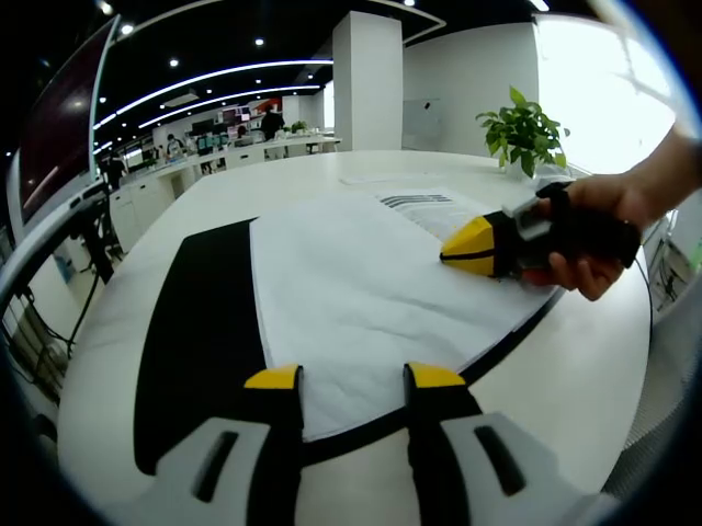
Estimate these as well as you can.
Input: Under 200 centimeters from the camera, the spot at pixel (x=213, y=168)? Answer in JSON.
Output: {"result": false}
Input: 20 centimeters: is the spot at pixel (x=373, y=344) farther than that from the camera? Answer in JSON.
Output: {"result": false}
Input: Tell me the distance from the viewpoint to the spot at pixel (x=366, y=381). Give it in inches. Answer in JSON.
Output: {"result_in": 4.6}
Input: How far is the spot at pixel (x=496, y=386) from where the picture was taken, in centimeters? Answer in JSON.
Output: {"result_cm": 10.6}
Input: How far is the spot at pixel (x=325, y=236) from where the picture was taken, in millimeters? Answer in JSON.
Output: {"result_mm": 257}
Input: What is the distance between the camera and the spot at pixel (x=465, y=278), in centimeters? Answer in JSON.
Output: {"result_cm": 18.0}
